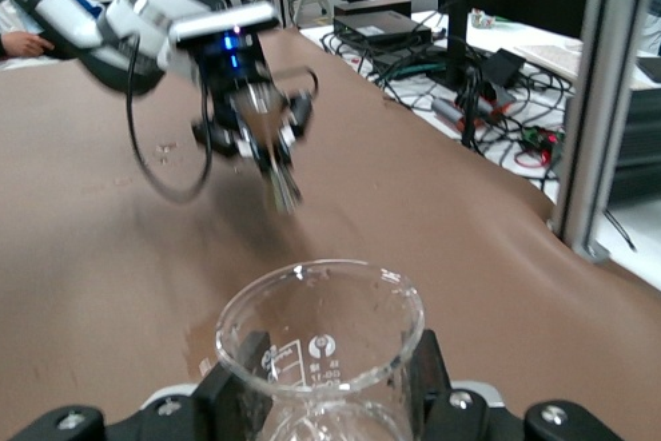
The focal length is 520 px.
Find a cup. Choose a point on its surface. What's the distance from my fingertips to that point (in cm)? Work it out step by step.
Where the fingertips would meet: pixel (337, 353), depth ≈ 16.4 cm
Cup: pixel (319, 337), depth ≈ 15.7 cm
Forward = object depth − fingertip depth = 15.7 − 16.4 = -0.7 cm
Right of the fingertips ≈ -0.5 cm
Down from the fingertips ≈ -0.7 cm
Straight-line distance = √(forward² + right² + down²) = √((-0.7)² + (-0.5)² + (-0.7)²) = 1.1 cm
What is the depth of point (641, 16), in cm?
46.5
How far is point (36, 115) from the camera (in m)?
1.018
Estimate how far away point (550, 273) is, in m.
0.562
